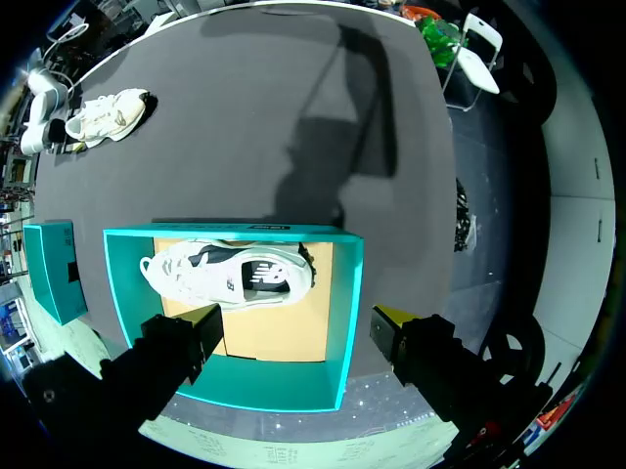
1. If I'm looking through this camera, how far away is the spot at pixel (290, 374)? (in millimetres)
339 millimetres
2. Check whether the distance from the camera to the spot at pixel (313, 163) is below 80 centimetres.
Yes
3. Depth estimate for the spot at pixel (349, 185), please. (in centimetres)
35.2 centimetres
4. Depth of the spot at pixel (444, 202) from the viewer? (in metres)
0.365 metres
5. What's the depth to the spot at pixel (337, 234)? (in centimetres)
22.1 centimetres
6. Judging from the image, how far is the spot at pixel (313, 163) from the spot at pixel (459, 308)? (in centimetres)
164.4 centimetres
